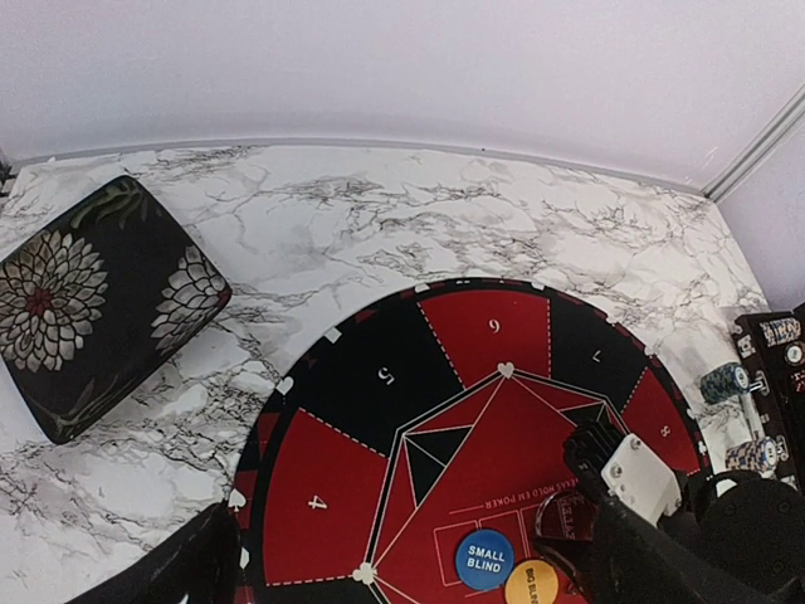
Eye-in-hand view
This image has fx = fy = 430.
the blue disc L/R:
right
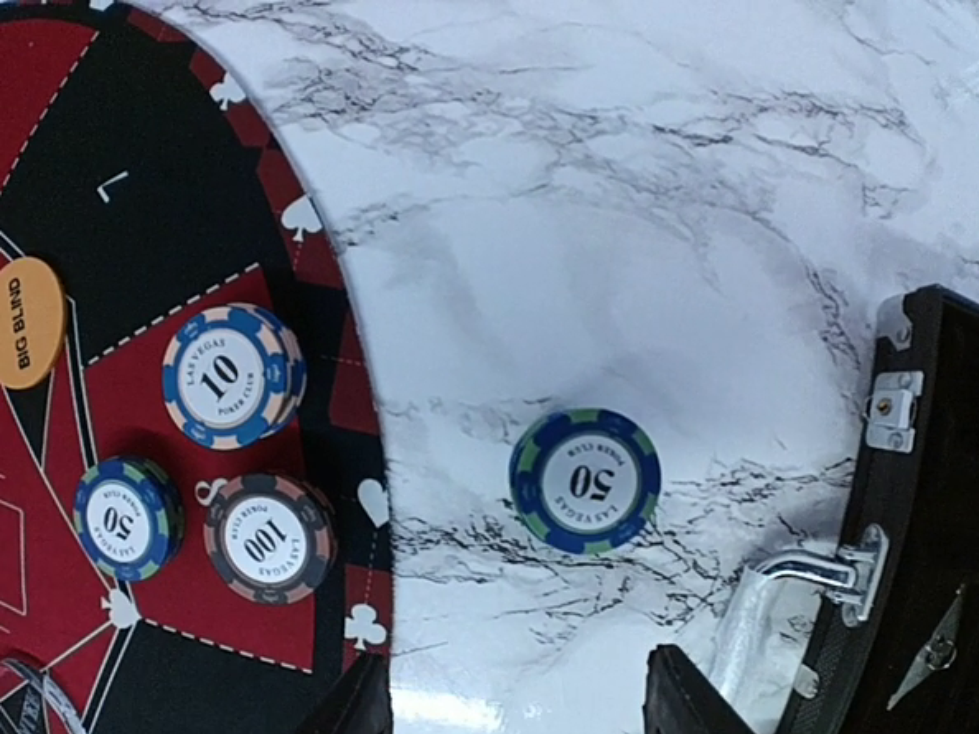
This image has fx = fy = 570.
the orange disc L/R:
left
